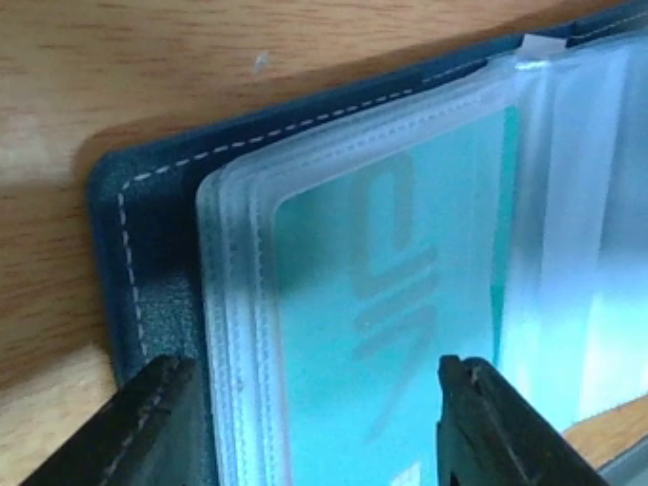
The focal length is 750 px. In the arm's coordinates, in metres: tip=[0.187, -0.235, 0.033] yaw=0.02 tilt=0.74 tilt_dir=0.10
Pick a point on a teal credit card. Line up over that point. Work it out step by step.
Teal credit card: pixel (390, 253)
Going straight down, the gripper lands at: (245, 338)
Offset right in the picture ≈ 0.028 m
Offset up in the picture ≈ 0.004 m
Picture right, in the arm's axes = (cos(yaw), sin(yaw)) = (cos(0.02), sin(0.02)) = (1.000, 0.020)
Picture up, in the arm's axes = (-sin(yaw), cos(yaw)) = (-0.020, 1.000)
Move = offset right × picture right + offset up × picture up = 0.028 × (1.000, 0.020) + 0.004 × (-0.020, 1.000) = (0.028, 0.005) m
Target = tip + move = (0.187, -0.235) + (0.028, 0.005) = (0.215, -0.230) m
Length of the move = √(0.028² + 0.005²) = 0.028 m
Already lined up (within 0.02 m)? 0.028 ≥ 0.02, so no
